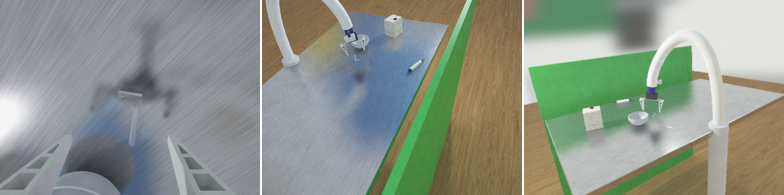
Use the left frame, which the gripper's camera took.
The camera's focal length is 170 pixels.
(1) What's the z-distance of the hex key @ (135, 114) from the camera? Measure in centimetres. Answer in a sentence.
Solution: In camera coordinates, the hex key @ (135, 114) has a depth of 17.4 centimetres.
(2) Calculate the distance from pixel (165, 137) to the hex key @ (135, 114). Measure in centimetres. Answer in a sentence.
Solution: Going straight from pixel (165, 137) to the hex key @ (135, 114) covers 4.3 centimetres.
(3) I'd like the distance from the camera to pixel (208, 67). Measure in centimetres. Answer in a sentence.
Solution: The distance between the lens and pixel (208, 67) is 15.5 centimetres.
